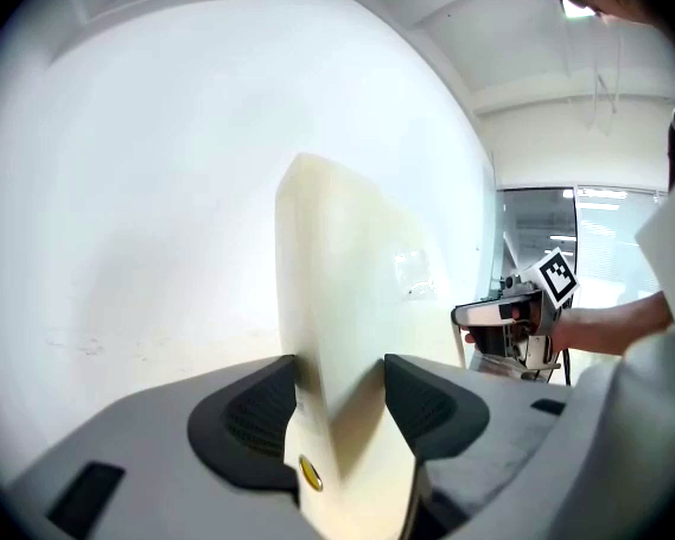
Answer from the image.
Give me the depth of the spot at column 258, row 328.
Roughly 40.0 centimeters
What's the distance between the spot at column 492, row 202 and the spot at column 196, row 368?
Roughly 255.5 centimeters
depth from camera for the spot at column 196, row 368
Roughly 32.2 centimeters
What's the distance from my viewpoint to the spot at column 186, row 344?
Roughly 31.0 centimeters
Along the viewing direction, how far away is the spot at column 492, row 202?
Roughly 152.1 centimeters
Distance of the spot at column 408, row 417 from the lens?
Roughly 6.7 centimeters
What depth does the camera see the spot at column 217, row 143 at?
Roughly 29.3 centimeters
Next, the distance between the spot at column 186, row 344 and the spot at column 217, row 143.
Roughly 44.0 centimeters
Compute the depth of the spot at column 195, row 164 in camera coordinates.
Roughly 27.8 centimeters
